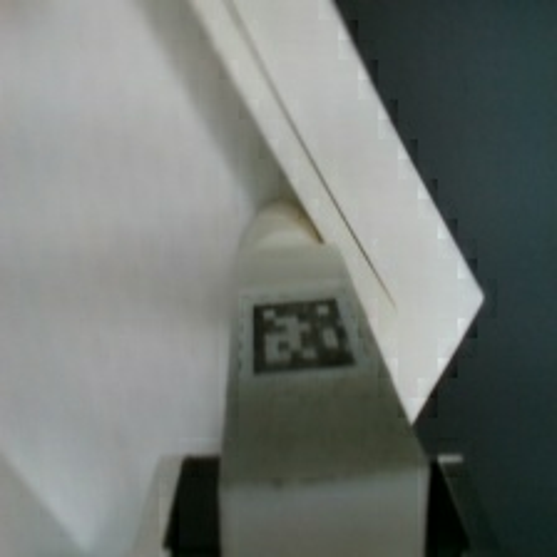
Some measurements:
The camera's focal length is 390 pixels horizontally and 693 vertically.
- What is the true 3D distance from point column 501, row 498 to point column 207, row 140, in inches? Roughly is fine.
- 6 inches.
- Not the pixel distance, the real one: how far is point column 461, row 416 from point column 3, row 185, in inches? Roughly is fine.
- 7 inches.
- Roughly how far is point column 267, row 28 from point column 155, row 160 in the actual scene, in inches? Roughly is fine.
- 2 inches.
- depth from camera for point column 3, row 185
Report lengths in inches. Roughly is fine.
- 5 inches.
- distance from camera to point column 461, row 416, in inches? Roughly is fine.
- 6 inches.
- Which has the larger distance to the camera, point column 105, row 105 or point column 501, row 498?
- Point column 501, row 498.
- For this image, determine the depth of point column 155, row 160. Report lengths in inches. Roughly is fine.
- 5 inches.
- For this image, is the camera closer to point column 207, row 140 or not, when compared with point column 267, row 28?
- No.
